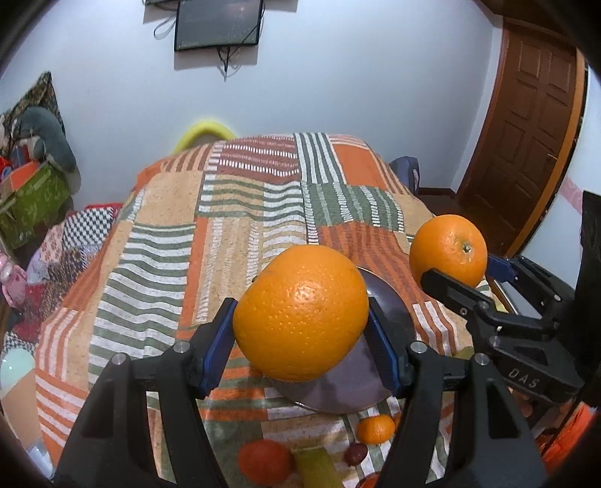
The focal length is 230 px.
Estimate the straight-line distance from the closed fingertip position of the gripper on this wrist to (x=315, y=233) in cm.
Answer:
26.3

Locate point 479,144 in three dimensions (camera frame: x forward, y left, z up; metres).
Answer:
(1.451, -1.559, 0.856)

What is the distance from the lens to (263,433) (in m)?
0.167

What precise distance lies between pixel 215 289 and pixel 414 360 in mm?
266

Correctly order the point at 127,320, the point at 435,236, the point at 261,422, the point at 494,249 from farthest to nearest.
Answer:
the point at 494,249, the point at 127,320, the point at 261,422, the point at 435,236

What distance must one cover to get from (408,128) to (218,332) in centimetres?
168.9

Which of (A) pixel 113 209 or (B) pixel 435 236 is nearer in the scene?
(B) pixel 435 236

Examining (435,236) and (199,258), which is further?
(199,258)

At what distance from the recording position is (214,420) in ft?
0.556

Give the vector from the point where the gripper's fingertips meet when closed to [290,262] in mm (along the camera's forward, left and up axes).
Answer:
(-35, 4, 26)

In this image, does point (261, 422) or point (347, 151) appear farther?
point (347, 151)

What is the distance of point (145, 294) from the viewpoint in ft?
0.859

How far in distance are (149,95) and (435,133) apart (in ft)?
6.186

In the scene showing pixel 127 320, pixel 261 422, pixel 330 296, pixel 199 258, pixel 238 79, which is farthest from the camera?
pixel 238 79

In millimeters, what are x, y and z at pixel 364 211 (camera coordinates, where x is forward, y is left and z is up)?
(423, -119, 58)

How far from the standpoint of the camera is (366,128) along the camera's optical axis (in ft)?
4.179

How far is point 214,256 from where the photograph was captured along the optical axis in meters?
0.322

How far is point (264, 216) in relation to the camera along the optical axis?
40.0cm

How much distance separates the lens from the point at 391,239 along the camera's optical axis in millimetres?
420

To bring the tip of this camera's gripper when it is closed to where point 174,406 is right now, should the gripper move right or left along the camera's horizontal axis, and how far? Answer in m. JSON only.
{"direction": "left", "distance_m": 0.034}

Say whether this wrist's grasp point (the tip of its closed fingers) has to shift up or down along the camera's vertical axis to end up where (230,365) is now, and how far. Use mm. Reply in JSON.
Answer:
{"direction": "down", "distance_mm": 100}

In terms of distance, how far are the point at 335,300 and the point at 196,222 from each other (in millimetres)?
329

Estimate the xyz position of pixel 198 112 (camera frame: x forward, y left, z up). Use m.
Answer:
(0.943, 0.517, 0.652)

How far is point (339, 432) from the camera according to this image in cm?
16.9

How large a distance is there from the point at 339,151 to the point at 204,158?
339 mm

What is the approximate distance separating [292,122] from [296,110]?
0.247 ft

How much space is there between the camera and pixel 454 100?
1226mm
